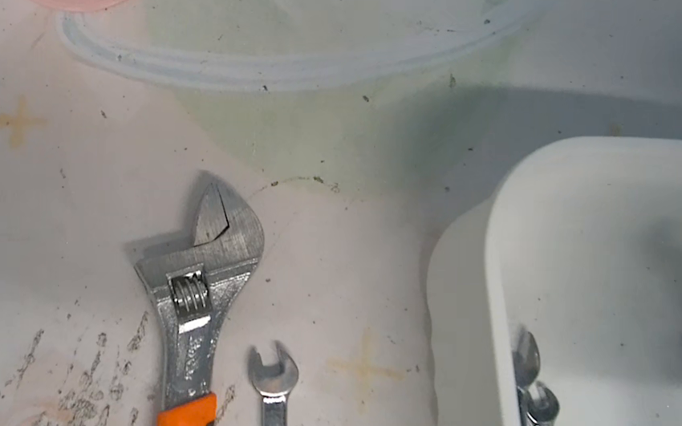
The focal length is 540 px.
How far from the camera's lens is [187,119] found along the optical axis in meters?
0.246

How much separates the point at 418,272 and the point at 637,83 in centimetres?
16.3

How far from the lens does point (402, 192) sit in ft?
0.906

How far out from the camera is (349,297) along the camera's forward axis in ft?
0.840

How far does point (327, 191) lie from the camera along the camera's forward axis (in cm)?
26.3

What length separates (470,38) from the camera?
0.310 meters

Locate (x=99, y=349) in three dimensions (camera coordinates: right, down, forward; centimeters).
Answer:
(-10.0, 5.4, 21.2)

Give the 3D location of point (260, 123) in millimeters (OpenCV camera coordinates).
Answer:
(-39, -40, 259)

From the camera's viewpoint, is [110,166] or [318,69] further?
[318,69]

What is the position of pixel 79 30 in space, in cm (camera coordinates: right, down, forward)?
(-12.6, -8.3, 23.6)

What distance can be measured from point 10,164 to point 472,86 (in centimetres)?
23.2

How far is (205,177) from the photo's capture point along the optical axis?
0.244 m

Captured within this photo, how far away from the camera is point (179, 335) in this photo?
216 mm

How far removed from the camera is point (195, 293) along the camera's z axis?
0.221 metres

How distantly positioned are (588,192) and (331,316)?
0.395 ft

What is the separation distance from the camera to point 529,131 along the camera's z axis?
1.011 feet

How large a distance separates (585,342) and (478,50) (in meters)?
0.139

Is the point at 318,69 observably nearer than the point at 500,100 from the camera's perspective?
Yes

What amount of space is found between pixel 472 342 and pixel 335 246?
0.229ft

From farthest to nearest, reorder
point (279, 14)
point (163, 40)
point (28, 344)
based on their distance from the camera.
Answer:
point (279, 14) → point (163, 40) → point (28, 344)

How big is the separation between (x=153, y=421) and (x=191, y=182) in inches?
3.78

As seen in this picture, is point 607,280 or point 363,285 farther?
point 607,280

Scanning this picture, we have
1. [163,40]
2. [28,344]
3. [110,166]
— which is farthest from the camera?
[163,40]
